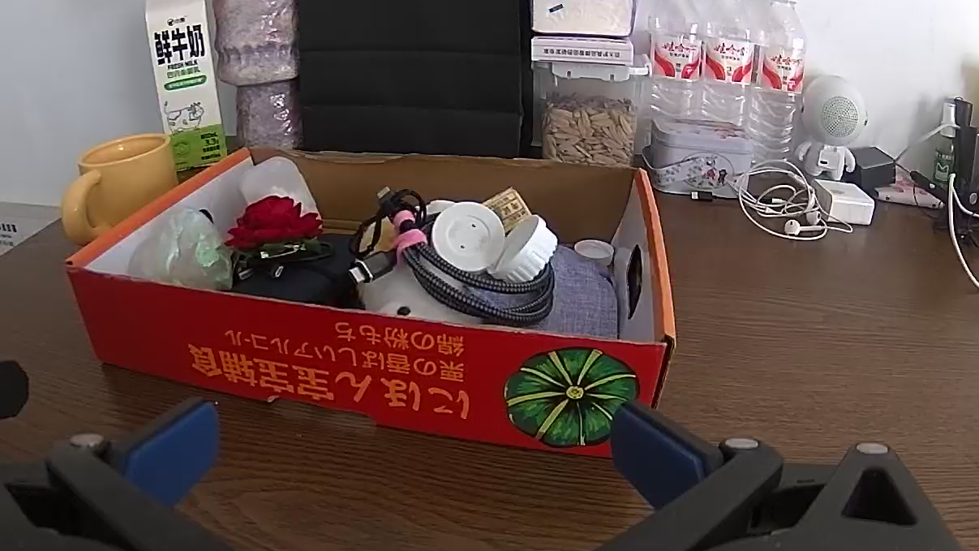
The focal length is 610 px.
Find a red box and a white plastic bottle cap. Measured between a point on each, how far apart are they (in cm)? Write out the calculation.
Red box: pixel (457, 380), depth ≈ 26.2 cm
White plastic bottle cap: pixel (530, 245), depth ≈ 30.1 cm
Gap in the image plane ≈ 7.2 cm
Depth gap = 30.1 − 26.2 = 3.9 cm
Distance = √(gap in the image plane² + depth gap²) = √(7.2² + 3.9²) = 8.2 cm
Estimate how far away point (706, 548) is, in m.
0.063
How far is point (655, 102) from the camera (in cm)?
60.4
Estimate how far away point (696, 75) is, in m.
0.581
